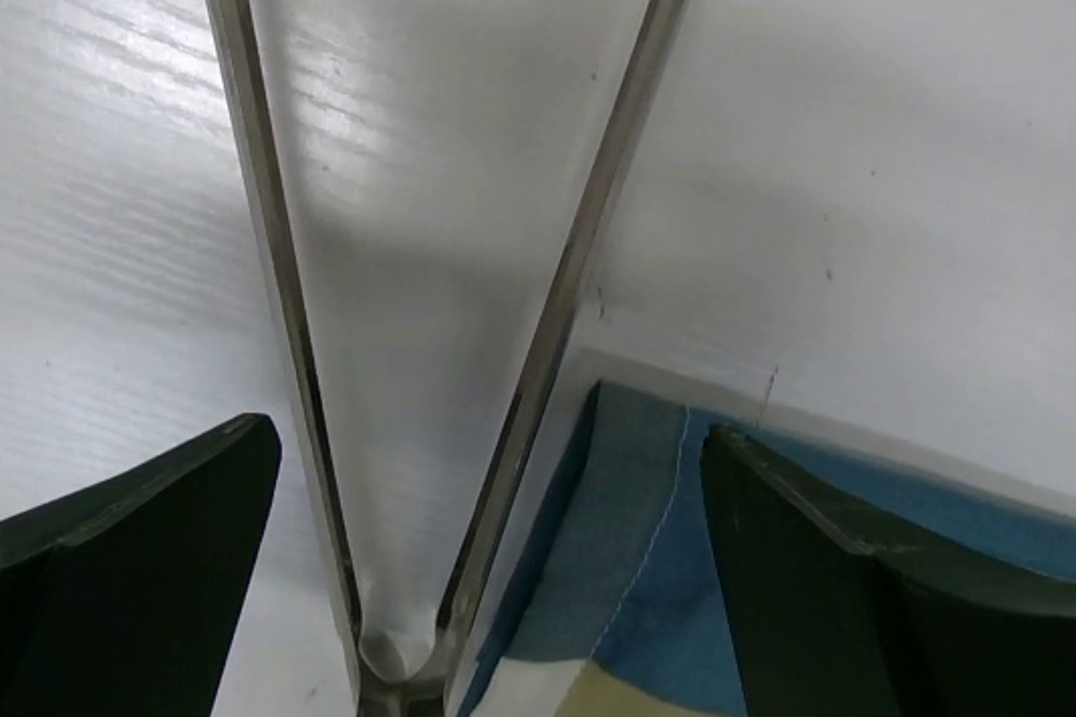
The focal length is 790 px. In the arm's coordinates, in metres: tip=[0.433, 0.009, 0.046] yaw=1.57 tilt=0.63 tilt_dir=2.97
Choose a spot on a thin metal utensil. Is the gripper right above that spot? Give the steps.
Thin metal utensil: at (397, 705)
Going straight down, the gripper lands at: (473, 391)
Gap right in the image ≈ -0.019 m
Gap up in the image ≈ -0.079 m
Image right, in the arm's axes = (cos(yaw), sin(yaw)) = (cos(1.57), sin(1.57)) = (0.001, 1.000)
Image up, in the arm's axes = (-sin(yaw), cos(yaw)) = (-1.000, 0.001)
Move = gap right * image right + gap up * image up = -0.019 * (0.001, 1.000) + (-0.079) * (-1.000, 0.001) = (0.079, -0.019) m
Target = tip + move = (0.433, 0.009) + (0.079, -0.019) = (0.512, -0.010) m
Distance to move = sqrt(0.079^2 + (-0.019)^2) = 0.081 m
Lined up (within 0.02 m)? 0.081 >= 0.02, so no
